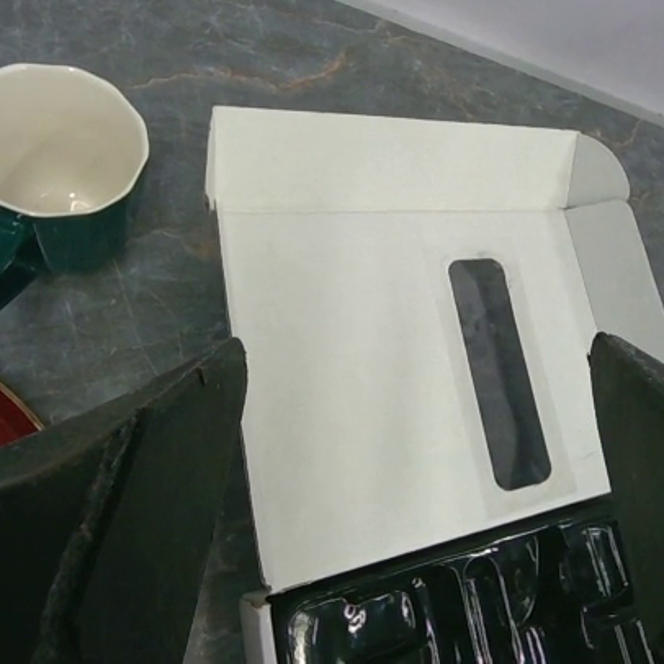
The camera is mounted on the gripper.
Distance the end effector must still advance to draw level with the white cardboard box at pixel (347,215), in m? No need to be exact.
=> That'd be 0.21m.
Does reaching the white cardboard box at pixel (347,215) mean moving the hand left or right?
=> Pretty sure it's left.
